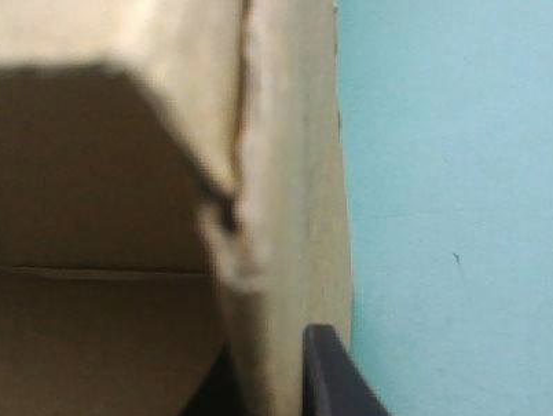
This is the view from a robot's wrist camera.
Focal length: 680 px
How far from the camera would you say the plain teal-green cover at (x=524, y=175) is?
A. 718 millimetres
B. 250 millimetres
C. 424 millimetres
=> B
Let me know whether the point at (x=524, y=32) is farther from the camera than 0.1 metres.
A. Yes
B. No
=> A
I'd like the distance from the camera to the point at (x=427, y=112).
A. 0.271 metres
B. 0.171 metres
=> A
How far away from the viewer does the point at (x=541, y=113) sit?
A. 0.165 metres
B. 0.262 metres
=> B
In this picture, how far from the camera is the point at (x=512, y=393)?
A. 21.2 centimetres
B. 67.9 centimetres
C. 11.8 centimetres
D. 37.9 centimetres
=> A
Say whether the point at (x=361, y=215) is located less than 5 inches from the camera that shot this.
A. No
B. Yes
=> A
